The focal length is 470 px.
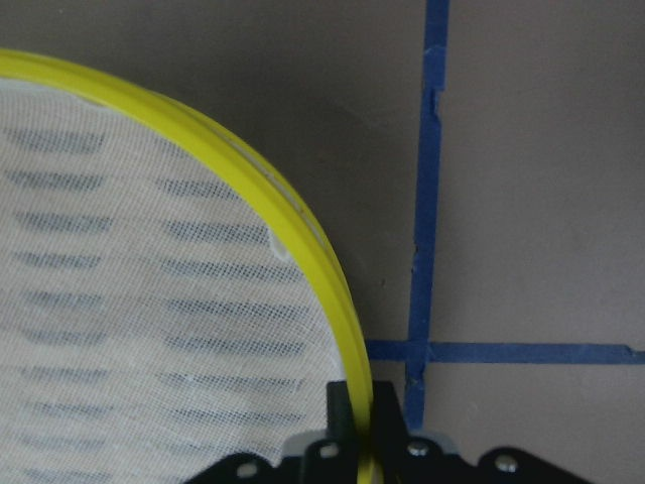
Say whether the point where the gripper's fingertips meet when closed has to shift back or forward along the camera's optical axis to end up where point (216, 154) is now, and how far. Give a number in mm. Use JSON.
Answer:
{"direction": "back", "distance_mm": 28}

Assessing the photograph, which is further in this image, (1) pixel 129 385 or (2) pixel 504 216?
(2) pixel 504 216

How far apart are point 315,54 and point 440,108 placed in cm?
5.9

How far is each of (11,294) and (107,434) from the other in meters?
0.069

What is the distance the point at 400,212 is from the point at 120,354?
0.438ft

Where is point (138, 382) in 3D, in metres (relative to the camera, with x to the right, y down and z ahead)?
(-0.076, 0.058, 0.192)

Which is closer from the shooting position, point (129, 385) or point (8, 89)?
point (8, 89)

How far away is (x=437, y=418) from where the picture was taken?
0.228 meters

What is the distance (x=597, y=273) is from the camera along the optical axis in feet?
0.722

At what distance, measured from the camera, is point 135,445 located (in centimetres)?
19.6

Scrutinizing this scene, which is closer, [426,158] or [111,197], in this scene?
[111,197]

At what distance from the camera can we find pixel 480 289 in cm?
21.9

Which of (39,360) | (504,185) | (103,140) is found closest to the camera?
(103,140)

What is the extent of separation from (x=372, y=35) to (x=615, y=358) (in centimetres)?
19.0

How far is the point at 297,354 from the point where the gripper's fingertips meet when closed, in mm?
37

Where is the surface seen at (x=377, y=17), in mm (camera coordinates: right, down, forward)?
(23, -96, 201)

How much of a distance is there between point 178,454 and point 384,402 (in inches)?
4.10

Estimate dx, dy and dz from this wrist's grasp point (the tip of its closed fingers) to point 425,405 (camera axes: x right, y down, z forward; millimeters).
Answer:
(37, 22, 66)

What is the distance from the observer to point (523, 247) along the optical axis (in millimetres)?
217

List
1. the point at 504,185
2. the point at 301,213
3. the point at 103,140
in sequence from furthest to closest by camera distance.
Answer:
1. the point at 504,185
2. the point at 103,140
3. the point at 301,213

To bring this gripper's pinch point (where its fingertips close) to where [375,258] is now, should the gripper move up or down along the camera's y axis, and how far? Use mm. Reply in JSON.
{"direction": "up", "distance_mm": 50}

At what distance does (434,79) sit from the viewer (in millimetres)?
205

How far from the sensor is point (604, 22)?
0.668 ft

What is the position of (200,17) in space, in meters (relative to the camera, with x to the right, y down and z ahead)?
(-0.053, -0.095, 0.199)

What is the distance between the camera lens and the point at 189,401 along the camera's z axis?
19.3 cm

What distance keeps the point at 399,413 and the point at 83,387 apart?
0.443 ft

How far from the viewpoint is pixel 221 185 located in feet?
0.560
